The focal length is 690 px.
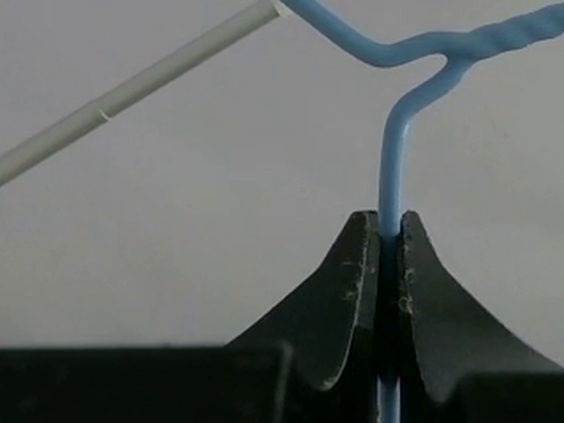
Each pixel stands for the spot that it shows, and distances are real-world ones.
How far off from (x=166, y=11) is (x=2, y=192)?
0.304 m

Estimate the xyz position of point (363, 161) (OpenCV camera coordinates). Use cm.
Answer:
(10.9, -6.7, 90.3)

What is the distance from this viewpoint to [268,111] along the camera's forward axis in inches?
35.00

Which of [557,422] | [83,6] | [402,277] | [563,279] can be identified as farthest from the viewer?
[563,279]

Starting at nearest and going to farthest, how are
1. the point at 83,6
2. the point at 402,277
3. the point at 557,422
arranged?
the point at 557,422 < the point at 402,277 < the point at 83,6

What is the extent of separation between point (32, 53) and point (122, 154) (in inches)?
6.37

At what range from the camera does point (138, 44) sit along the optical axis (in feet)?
2.857

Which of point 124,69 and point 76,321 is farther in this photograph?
point 76,321

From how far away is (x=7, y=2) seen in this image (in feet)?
2.818

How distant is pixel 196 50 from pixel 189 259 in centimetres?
41.4

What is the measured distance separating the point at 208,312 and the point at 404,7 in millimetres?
475

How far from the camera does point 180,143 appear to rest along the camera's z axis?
898mm

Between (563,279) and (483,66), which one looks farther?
(563,279)

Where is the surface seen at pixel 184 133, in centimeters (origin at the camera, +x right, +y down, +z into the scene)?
(-12.2, -10.1, 89.5)

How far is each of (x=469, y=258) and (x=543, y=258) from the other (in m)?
0.106

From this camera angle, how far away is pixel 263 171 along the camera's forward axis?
0.907 metres

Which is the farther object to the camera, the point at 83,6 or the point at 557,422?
the point at 83,6

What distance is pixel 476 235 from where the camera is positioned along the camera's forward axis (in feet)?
3.034

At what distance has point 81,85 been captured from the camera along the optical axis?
882 mm

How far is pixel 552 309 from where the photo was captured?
0.950 metres

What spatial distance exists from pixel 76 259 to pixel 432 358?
899mm

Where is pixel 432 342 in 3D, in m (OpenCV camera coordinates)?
(0.017, 0.015, 0.080)

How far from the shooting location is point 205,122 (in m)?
0.892
